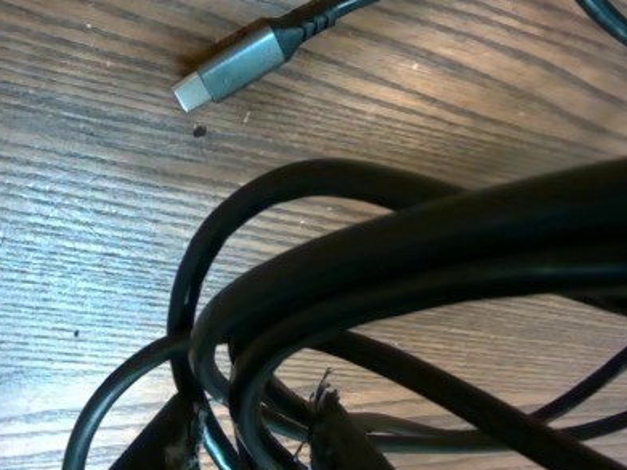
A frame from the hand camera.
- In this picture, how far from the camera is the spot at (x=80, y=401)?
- about 17.3 centimetres
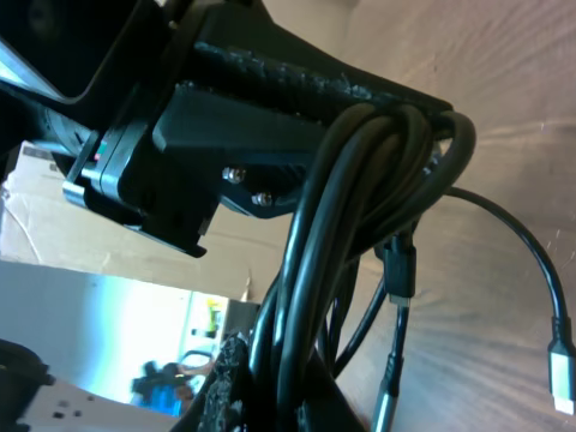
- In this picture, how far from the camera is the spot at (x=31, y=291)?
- about 307.2 centimetres
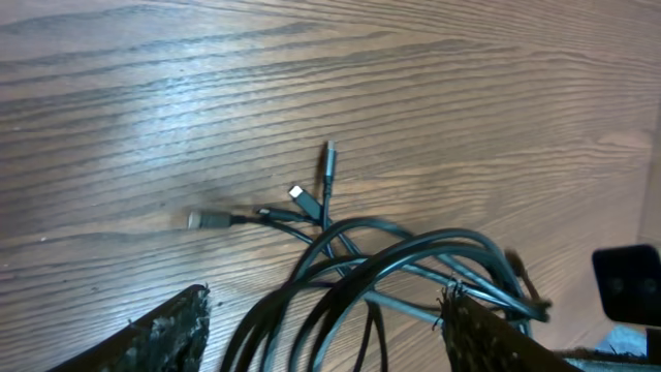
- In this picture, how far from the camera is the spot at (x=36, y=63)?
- about 16.6 centimetres
